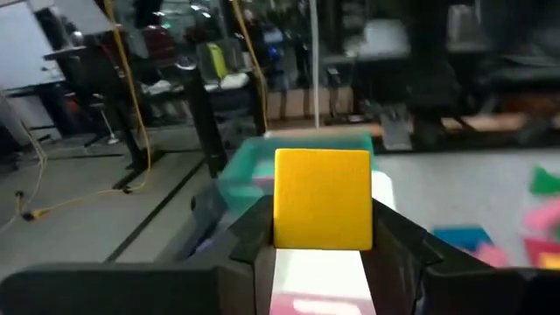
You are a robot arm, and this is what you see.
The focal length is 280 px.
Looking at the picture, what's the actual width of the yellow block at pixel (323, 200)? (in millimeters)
30 mm

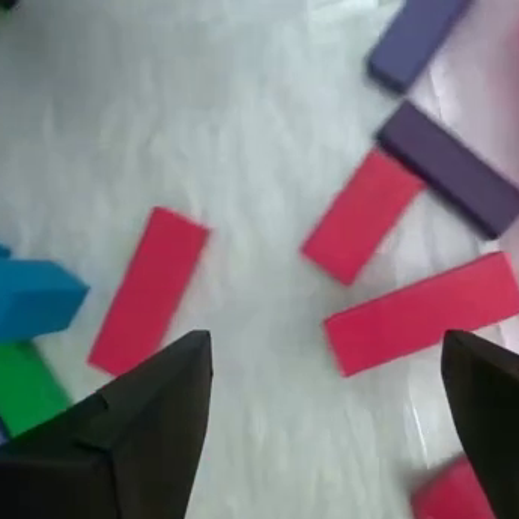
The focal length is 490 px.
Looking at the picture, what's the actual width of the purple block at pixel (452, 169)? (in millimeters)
25 mm

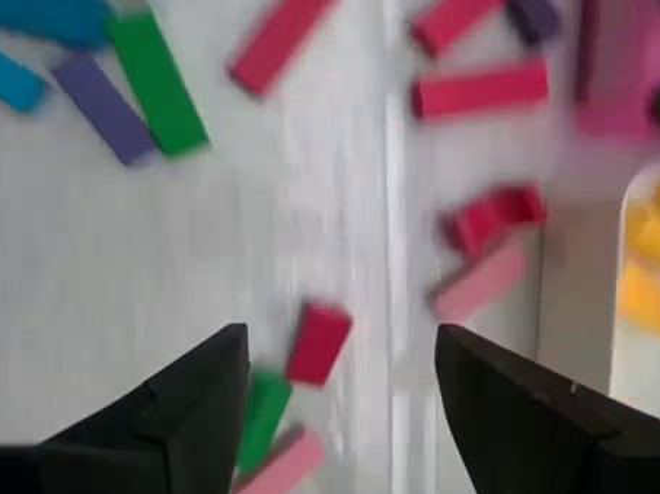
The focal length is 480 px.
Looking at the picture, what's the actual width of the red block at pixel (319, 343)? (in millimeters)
34 mm

